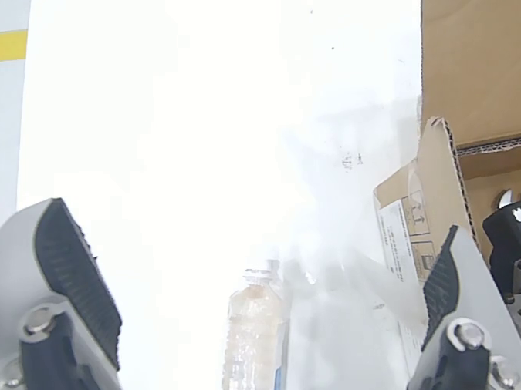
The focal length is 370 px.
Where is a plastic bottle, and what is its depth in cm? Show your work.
Location: (257, 310)
Edge pixels: (226, 349), (283, 355)
Apparent size = sqrt((283 - 226)^2 + (355 - 349)^2) = 57 px
True size ≈ 6.3 cm
Distance = focal length * true size / apparent size = 370 * 6.3 / 57 = 40.9 cm
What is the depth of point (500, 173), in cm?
42.2
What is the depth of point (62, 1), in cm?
48.7
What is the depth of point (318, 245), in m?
0.426
